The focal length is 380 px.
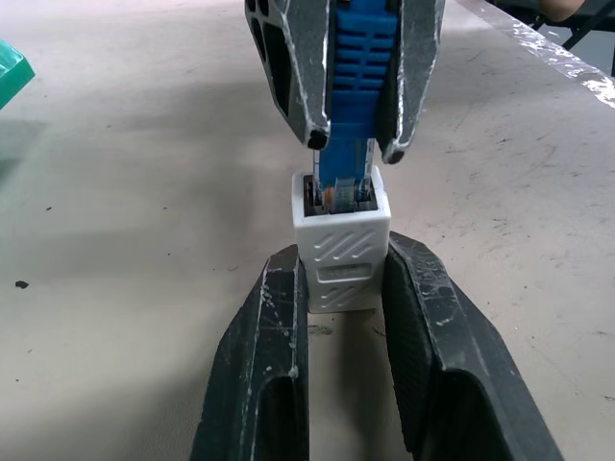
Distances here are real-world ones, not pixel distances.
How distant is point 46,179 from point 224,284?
89mm

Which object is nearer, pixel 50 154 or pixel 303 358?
pixel 303 358

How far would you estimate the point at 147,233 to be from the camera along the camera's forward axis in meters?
0.117

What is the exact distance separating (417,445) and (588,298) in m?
0.065

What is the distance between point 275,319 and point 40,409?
6.0cm

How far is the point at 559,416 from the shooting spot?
0.077 meters

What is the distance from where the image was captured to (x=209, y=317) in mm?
96

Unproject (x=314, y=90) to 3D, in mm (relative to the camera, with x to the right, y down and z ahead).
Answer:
(1, -24, 64)

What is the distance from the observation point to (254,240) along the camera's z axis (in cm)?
11.4

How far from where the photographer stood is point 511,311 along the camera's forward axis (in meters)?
0.094

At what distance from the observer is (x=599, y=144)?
0.142 metres

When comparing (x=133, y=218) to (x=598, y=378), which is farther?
(x=133, y=218)

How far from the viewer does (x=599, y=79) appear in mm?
180

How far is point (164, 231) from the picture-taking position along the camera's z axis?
0.117m

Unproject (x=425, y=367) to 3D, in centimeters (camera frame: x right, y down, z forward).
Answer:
(1.9, 2.2, 6.0)

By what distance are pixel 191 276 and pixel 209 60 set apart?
0.149 m

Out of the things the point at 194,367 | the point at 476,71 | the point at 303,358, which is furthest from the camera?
the point at 476,71

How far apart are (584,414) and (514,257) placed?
4.2 centimetres

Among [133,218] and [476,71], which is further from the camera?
[476,71]

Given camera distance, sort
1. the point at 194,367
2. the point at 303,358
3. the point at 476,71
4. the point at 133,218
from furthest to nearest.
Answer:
1. the point at 476,71
2. the point at 133,218
3. the point at 194,367
4. the point at 303,358

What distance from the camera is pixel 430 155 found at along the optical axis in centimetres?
13.9

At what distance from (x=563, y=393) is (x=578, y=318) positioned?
22 millimetres

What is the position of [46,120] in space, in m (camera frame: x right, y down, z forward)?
(-0.117, -0.050, 0.167)
